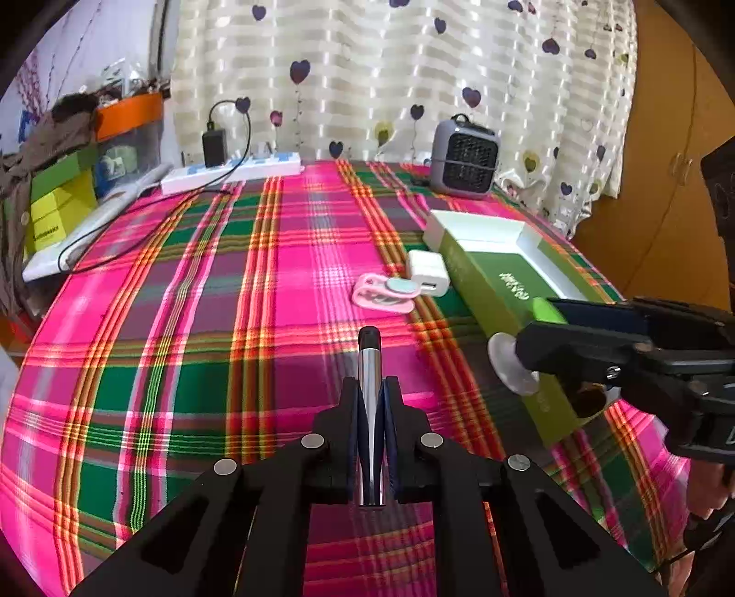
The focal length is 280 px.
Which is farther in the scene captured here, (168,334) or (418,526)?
(168,334)

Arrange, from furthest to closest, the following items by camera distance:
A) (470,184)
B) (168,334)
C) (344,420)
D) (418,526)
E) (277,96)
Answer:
(277,96), (470,184), (168,334), (418,526), (344,420)

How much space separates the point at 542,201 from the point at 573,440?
914 millimetres

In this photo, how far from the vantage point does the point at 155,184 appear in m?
0.380

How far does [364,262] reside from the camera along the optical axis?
26.0cm

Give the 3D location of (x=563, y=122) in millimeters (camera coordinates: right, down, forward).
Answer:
(607, -586, 562)

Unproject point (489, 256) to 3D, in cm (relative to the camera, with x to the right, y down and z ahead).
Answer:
(14.0, -6.4, 29.6)

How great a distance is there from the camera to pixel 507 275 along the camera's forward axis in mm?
272

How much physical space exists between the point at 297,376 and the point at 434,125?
2.366 feet

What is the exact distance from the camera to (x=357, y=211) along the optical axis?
34.0cm

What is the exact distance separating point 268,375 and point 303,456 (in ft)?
0.344

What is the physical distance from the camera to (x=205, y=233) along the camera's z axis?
275 mm

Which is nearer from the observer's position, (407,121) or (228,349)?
(228,349)

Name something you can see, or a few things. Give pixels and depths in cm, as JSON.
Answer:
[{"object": "plaid tablecloth", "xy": [183, 321], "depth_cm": 18.4}]

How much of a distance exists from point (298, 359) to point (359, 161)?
497mm

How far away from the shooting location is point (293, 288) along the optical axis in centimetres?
22.5

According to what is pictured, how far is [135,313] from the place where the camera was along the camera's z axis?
0.597ft

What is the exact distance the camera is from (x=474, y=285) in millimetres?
217
